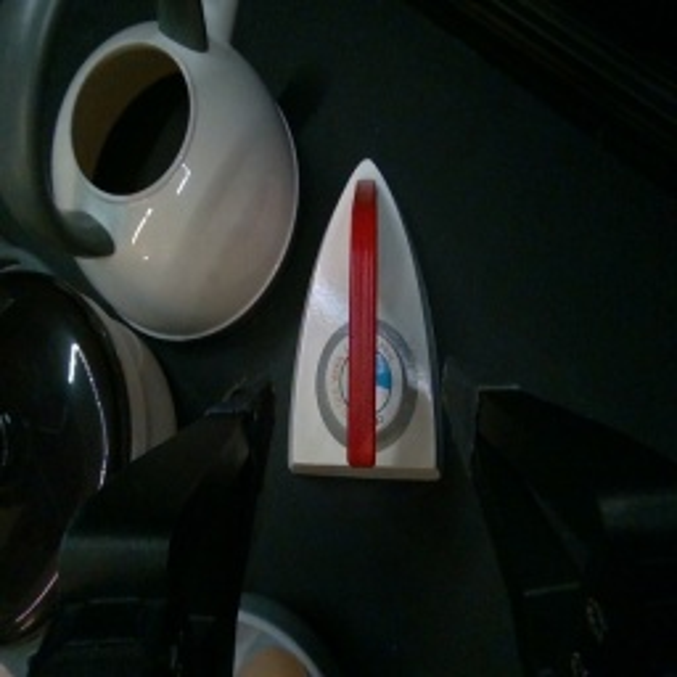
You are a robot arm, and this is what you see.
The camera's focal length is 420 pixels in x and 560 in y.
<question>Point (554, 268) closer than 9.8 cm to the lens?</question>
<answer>no</answer>
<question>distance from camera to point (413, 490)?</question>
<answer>20.8 cm</answer>
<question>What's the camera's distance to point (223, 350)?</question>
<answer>22.2 cm</answer>
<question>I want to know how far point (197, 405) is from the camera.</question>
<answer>22.1 cm</answer>
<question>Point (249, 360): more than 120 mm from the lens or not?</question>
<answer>yes</answer>
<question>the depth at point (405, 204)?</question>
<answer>22.3 cm</answer>
